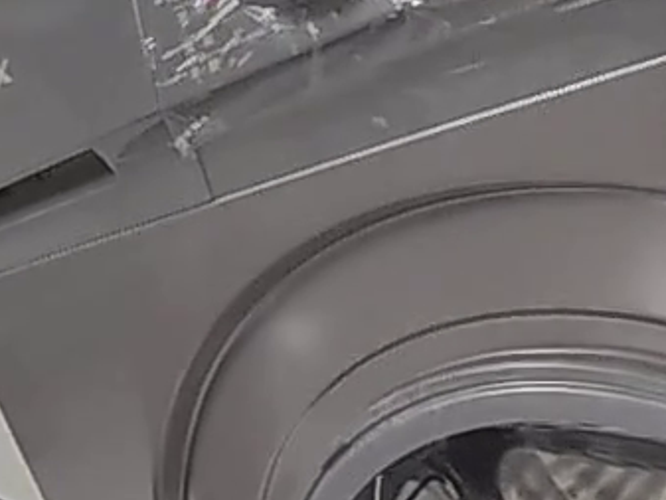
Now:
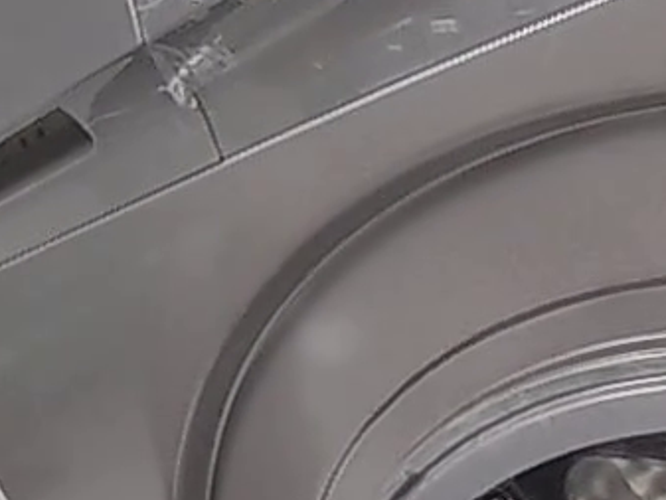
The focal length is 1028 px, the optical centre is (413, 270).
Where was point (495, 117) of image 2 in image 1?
[412, 189]
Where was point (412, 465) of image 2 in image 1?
[345, 434]
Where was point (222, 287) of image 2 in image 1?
[208, 294]
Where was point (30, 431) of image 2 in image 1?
[36, 395]
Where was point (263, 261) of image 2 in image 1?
[241, 277]
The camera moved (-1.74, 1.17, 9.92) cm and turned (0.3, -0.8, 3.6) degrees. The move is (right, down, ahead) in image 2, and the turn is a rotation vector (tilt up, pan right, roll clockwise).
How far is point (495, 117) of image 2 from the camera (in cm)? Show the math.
Match in image 1: (412, 189)
Lens distortion: small
Without the rotation = (412, 189) rotated by (-0.3, 0.8, -3.6) degrees = (421, 194)
Parallax in y = 194 - 117 = 77 px
Pixels from centre = 194 - 270 = -76 px
Depth = (focal length * move down - pixels from centre * move ahead) / parallax = (1028 * 1.17 - (-76) * 9.92) / 77 = (1202.76 - (-753.92)) / 77 = 1956.68 / 77 = 25.4 cm
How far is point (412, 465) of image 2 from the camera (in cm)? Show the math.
Match in image 1: (345, 434)
Lens distortion: small
Without the rotation = (345, 434) rotated by (-0.3, 0.8, -3.6) degrees = (370, 443)
Parallax in x = 370 - 412 = -42 px
Pixels from centre = 370 - 413 = -43 px
Depth = (focal length * move right - pixels from centre * move ahead) / parallax = (1028 * (-1.74) - (-43) * 9.92) / (-42) = (-1788.72 - (-426.56)) / (-42) = -1362.16 / (-42) = 32.4 cm
